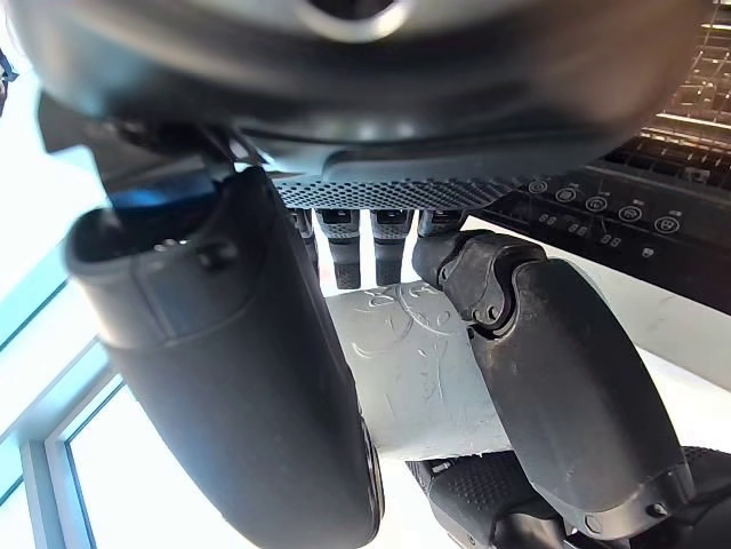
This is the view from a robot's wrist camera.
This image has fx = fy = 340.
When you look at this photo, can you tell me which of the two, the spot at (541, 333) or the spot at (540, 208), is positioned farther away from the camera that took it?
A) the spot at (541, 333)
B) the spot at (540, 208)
B
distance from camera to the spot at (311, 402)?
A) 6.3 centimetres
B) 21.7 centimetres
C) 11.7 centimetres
A
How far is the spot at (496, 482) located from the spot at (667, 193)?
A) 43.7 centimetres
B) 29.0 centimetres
B
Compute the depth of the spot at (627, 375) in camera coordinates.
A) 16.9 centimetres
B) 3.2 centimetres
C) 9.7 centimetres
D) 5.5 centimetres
C
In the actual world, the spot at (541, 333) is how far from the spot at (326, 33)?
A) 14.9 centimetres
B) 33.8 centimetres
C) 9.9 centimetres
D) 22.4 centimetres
C
